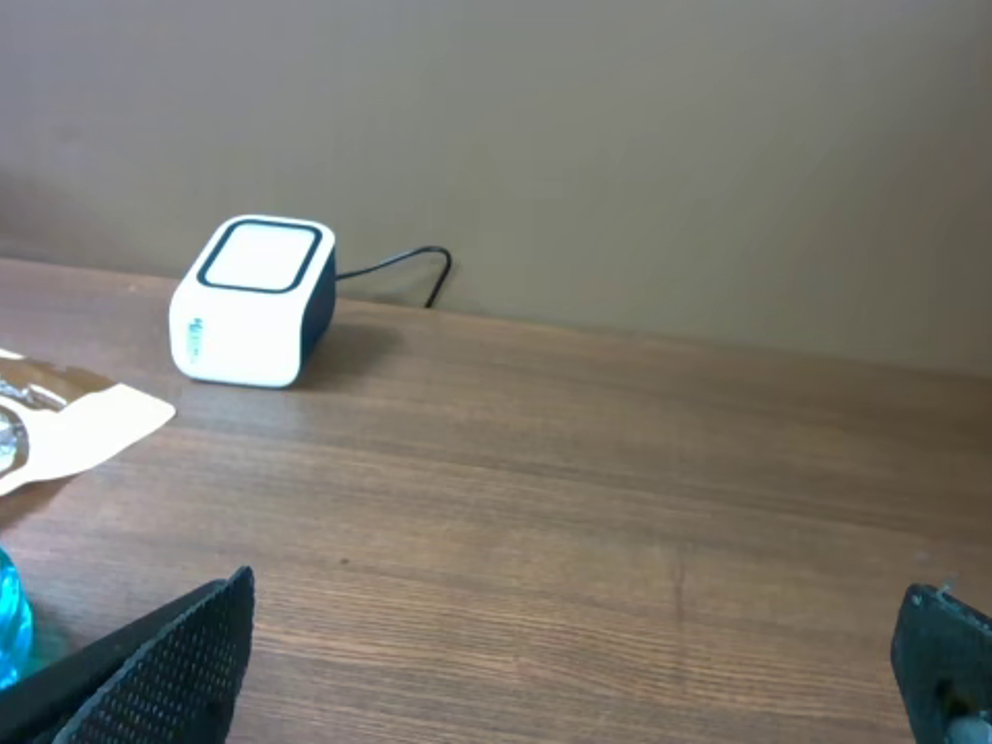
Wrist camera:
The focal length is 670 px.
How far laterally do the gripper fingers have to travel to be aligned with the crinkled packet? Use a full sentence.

The lateral shift required before the jaws line up with the crinkled packet is 30.7 cm to the left.

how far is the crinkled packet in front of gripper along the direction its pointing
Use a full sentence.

The along-axis distance from the fingertips to the crinkled packet works out to 26.9 cm.

